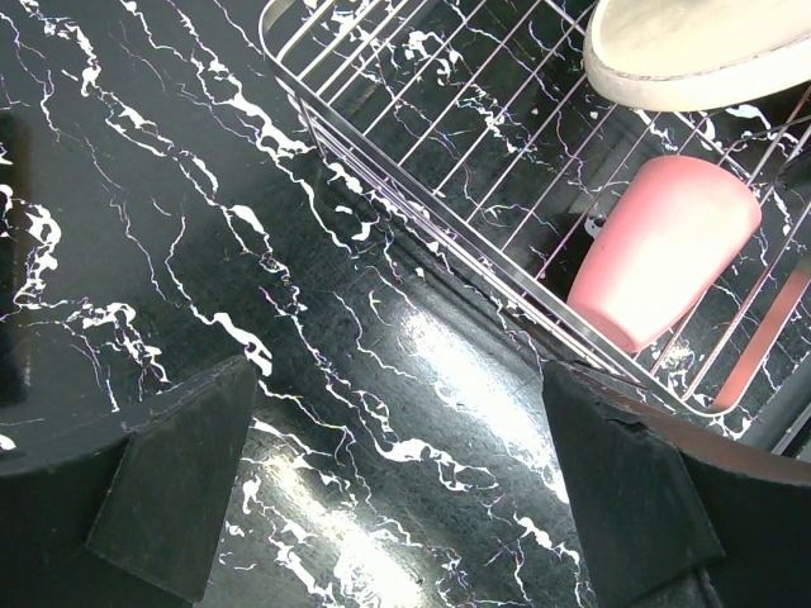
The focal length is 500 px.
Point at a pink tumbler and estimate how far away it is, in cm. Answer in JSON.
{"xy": [686, 214], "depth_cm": 27.7}
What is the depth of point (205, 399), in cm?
11.2
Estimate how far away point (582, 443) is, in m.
0.119
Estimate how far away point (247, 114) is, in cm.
34.0
